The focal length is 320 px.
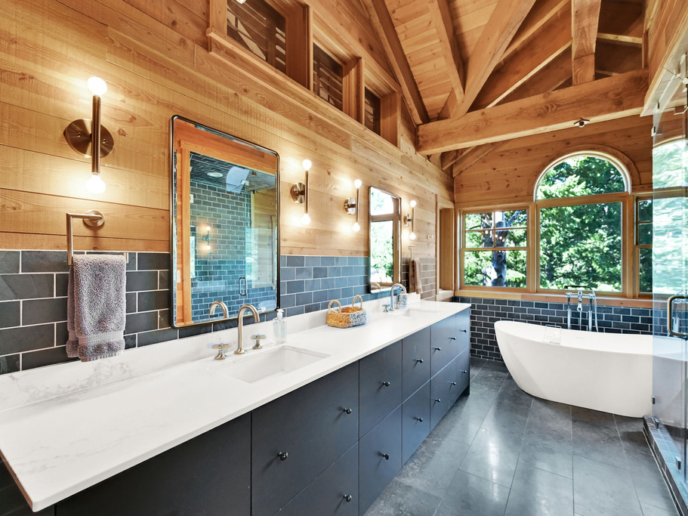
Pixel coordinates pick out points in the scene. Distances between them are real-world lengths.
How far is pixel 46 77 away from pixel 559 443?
3460mm

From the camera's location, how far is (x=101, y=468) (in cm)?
72

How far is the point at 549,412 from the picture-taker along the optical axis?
2.76m

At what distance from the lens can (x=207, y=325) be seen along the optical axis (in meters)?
1.55

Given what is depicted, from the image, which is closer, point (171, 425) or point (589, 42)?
point (171, 425)

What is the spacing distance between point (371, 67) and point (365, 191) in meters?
1.10

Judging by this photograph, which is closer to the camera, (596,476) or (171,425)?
(171,425)

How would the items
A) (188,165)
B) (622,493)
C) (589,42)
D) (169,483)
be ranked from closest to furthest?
(169,483)
(188,165)
(622,493)
(589,42)

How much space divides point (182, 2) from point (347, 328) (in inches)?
75.7

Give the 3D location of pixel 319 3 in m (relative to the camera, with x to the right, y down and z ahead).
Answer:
(-0.16, -1.76, 2.23)

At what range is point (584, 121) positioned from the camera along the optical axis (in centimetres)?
276

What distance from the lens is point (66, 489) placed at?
657 millimetres

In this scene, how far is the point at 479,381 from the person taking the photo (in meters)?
3.50

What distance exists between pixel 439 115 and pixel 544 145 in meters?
1.45

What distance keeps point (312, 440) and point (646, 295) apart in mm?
4143

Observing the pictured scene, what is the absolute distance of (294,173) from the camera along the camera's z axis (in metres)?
2.06

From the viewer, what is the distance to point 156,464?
2.71 feet

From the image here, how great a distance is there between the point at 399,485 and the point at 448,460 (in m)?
0.42

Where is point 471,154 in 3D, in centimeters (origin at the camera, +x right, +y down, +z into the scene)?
(179, -144, 441)

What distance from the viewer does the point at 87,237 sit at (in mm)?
1182

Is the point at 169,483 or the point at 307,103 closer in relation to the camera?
the point at 169,483

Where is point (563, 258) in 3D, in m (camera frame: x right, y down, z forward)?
(2.79, 0.00, 3.97)

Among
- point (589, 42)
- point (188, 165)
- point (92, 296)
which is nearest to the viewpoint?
point (92, 296)
